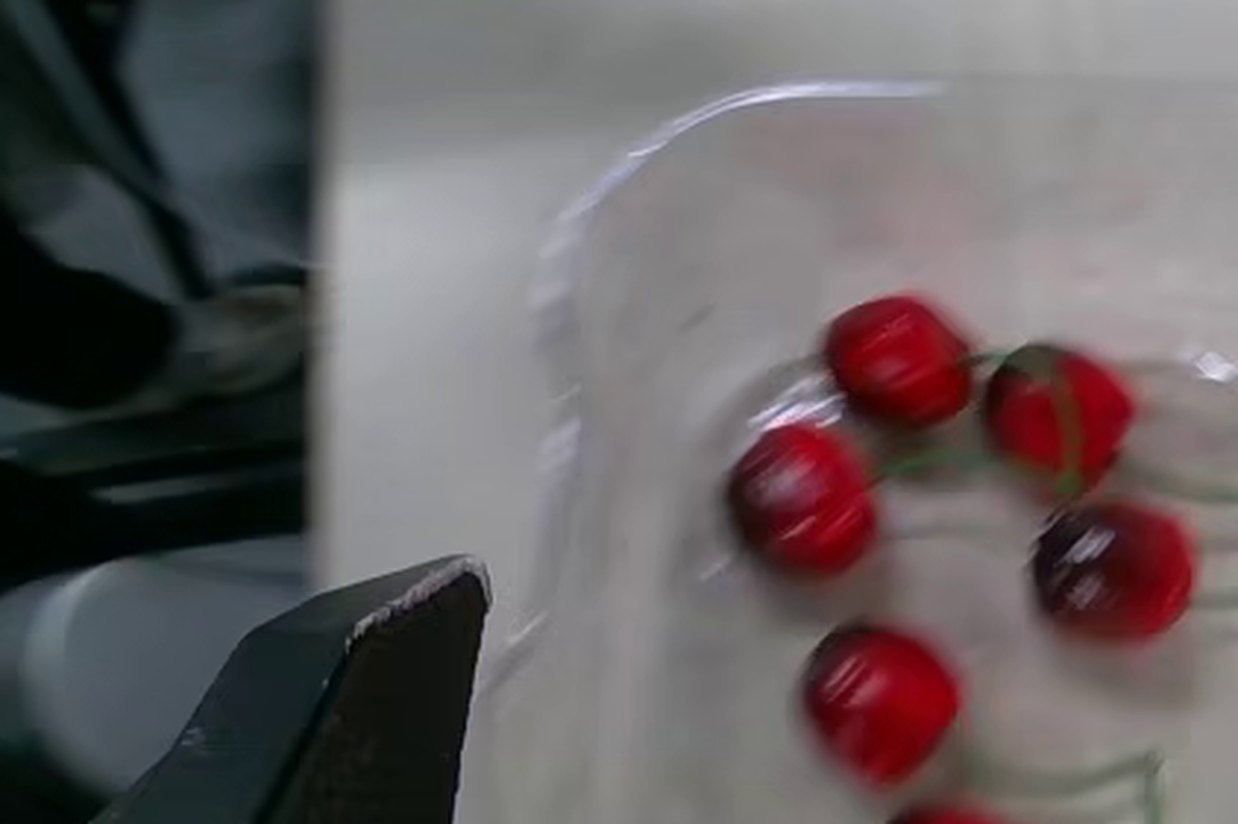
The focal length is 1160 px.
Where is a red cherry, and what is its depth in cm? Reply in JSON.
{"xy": [896, 353], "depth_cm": 23.7}
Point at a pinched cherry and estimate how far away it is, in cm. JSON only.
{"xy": [875, 684], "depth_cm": 21.2}
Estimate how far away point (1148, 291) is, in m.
0.253
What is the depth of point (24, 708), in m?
0.339
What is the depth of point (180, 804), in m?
0.061
